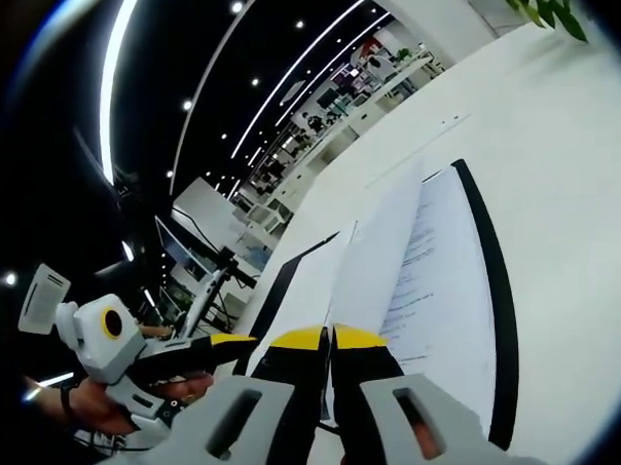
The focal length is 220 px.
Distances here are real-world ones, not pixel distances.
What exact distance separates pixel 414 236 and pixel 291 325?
0.745 feet

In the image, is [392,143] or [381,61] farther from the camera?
[381,61]

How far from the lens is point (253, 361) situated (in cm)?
33.9

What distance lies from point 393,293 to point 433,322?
0.199ft

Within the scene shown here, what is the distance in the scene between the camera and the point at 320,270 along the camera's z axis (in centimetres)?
37.0

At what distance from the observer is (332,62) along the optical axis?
16.120 feet

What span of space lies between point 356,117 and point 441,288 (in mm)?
2337

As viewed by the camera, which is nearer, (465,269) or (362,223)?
(465,269)

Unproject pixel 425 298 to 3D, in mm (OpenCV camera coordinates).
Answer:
(95, 55, 157)

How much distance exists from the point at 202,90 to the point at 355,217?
3168 mm

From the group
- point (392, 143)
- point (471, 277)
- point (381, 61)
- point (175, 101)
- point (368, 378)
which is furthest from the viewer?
point (381, 61)

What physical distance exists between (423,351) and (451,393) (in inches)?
1.70

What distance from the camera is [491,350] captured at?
8.2 cm

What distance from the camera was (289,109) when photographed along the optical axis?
549.7 centimetres

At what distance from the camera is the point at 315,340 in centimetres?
9.0

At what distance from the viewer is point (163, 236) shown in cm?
59.4

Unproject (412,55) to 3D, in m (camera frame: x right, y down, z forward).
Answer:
(2.223, -4.020, 3.272)

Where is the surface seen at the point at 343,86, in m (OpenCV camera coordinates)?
(0.713, -3.347, 4.129)

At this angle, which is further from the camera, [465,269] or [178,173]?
[178,173]

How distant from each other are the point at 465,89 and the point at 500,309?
0.546m

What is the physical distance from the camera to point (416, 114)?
20.49 inches

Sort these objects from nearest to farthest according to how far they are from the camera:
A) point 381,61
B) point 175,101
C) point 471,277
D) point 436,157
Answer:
point 471,277, point 436,157, point 175,101, point 381,61

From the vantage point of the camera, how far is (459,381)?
8.6cm
